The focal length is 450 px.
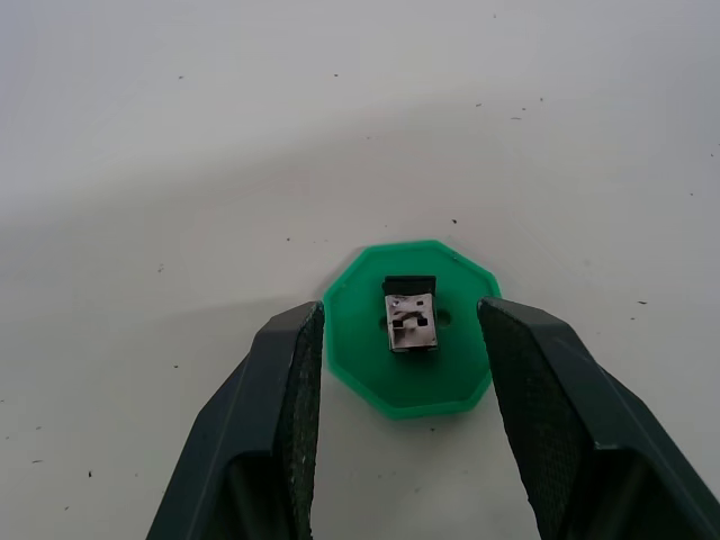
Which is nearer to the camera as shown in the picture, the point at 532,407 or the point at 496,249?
the point at 532,407

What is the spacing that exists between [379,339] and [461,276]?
30mm

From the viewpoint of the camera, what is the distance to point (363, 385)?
0.367 feet

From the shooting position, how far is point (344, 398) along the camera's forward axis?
0.110 metres

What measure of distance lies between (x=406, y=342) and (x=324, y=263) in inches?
1.44

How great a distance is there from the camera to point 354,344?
11.7cm

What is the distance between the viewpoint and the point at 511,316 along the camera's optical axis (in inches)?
3.22

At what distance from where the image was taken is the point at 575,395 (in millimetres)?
61

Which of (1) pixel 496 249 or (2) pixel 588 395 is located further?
(1) pixel 496 249

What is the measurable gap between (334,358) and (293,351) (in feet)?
0.153

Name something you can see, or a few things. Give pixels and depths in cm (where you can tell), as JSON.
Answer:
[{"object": "flat green disc", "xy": [449, 377], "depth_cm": 11.1}, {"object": "pale desk", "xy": [226, 145]}, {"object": "receiver", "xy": [410, 315], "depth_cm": 11.7}]

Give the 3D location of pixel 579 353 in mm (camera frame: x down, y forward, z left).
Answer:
(12, 68, -34)

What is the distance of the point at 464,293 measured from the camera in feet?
0.404

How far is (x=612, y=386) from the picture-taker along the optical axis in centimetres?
6.3

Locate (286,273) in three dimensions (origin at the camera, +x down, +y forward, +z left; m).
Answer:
(0.000, 0.131, 0.023)

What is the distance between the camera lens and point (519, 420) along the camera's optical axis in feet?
0.256

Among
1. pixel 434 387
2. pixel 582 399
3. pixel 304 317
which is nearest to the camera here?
pixel 582 399
